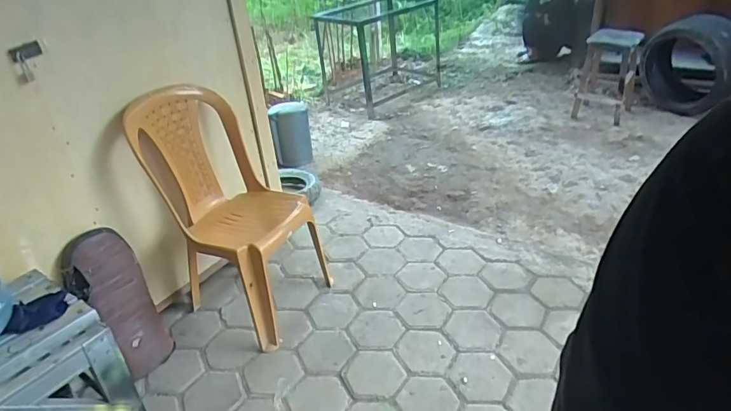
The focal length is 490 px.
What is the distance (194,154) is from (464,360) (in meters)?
1.194

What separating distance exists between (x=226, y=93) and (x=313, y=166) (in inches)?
41.83

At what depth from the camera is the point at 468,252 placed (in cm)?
205.6

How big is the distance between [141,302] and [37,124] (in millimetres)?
655

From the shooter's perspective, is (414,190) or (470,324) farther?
(414,190)

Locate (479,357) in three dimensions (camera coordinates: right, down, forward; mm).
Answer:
(383, 509, 1628)

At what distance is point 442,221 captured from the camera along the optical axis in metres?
2.339

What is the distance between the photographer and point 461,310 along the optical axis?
1796 millimetres

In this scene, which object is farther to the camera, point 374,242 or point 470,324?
point 374,242

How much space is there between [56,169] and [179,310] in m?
0.711

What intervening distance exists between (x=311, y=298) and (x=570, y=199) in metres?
1.314

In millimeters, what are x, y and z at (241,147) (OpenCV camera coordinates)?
(-490, -228, 1922)

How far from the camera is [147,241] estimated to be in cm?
174.1

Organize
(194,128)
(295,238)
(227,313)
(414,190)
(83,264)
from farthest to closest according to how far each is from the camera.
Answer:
(414,190) > (295,238) > (227,313) > (194,128) > (83,264)

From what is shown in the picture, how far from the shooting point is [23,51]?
4.144 feet

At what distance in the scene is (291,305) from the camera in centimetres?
188.6

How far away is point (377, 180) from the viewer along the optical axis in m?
2.714

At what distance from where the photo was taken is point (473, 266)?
1.967 meters

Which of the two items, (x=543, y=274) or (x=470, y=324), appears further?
(x=543, y=274)

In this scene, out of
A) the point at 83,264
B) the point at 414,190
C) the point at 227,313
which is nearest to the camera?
the point at 83,264

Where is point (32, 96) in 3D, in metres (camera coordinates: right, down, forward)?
(-0.897, -0.294, 1.308)

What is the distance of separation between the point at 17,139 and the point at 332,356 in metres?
1.150

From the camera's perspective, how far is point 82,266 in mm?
1510
